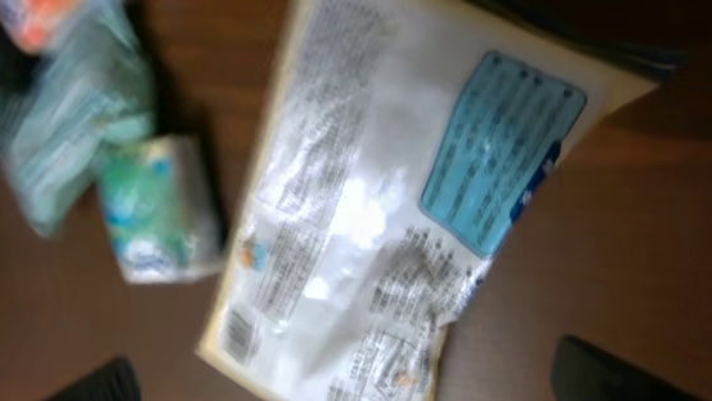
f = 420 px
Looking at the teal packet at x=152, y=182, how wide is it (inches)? About 2.3 in
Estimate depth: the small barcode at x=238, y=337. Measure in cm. About 20.0 cm
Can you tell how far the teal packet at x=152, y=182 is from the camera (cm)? About 20.3 cm
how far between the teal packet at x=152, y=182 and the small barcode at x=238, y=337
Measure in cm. About 8.6 cm
